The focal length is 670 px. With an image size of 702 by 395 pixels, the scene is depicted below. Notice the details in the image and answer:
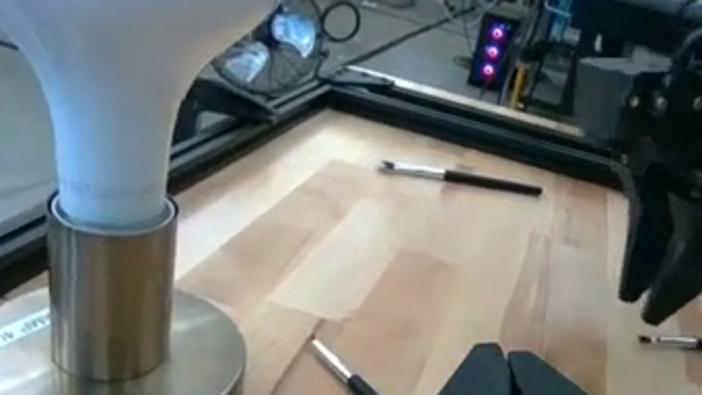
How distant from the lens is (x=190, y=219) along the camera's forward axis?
0.40 metres

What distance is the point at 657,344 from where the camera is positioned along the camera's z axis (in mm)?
351

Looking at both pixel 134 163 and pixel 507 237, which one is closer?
pixel 134 163

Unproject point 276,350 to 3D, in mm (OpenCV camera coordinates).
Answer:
(-32, 69, 302)

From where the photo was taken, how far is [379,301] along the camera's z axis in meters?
0.35

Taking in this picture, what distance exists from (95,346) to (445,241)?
0.24 m

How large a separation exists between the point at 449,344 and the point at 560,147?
325 mm

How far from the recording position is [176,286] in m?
0.34

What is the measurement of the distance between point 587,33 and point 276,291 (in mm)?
678

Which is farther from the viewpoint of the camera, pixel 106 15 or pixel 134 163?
pixel 134 163

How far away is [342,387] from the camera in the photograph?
285mm

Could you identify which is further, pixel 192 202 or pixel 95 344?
pixel 192 202

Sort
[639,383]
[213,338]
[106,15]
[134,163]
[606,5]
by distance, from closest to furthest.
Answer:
[106,15], [134,163], [213,338], [639,383], [606,5]

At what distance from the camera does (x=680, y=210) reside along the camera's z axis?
1.034ft

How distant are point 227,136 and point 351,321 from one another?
0.684 feet

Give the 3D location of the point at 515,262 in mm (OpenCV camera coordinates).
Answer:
(106, 41, 416)

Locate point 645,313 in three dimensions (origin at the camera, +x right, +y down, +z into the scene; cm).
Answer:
(15.9, 6.2, 33.8)

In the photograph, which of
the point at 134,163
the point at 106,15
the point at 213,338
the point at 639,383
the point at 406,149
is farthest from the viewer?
the point at 406,149

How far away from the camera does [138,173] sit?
0.23 meters

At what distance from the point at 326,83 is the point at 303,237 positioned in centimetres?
27.5

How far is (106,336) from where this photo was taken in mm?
241

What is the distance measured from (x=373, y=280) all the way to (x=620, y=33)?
623 millimetres

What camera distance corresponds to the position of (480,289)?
0.38 metres
